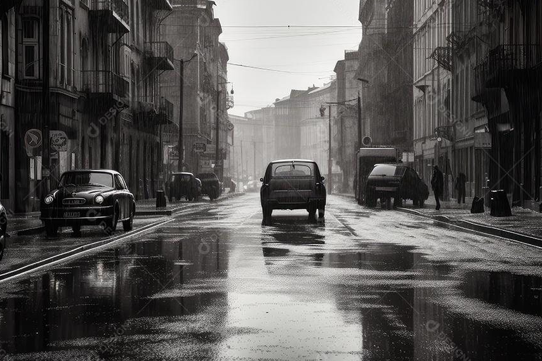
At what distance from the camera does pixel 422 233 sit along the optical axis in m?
21.9

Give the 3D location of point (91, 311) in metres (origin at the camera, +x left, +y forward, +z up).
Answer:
(1.79, 9.10, -1.31)

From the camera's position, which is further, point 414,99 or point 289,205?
point 414,99

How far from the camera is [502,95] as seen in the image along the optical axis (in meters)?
37.2

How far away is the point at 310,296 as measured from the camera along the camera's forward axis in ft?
33.3

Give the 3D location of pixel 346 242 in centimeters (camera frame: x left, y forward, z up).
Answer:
(-156, 1870, -127)

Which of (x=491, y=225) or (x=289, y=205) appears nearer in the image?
(x=491, y=225)

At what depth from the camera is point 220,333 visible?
7729 millimetres

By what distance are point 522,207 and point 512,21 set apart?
7390 millimetres

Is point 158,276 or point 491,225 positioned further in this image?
point 491,225

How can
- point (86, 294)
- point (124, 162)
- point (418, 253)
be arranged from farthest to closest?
point (124, 162) → point (418, 253) → point (86, 294)

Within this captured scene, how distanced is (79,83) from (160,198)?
240 inches

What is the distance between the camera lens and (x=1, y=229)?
1444cm

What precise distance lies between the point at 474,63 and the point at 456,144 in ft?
23.1

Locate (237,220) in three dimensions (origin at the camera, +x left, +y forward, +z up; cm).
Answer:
(107, 2930, -129)

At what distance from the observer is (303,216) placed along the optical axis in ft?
106

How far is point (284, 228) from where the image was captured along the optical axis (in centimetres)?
2395

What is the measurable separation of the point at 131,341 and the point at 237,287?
12.0 ft

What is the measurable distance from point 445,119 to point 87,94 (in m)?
26.0

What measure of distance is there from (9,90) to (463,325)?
2674cm

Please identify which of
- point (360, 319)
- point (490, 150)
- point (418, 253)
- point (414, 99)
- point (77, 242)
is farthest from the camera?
point (414, 99)

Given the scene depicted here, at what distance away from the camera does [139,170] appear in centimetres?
5385

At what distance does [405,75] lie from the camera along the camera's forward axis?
7971 cm
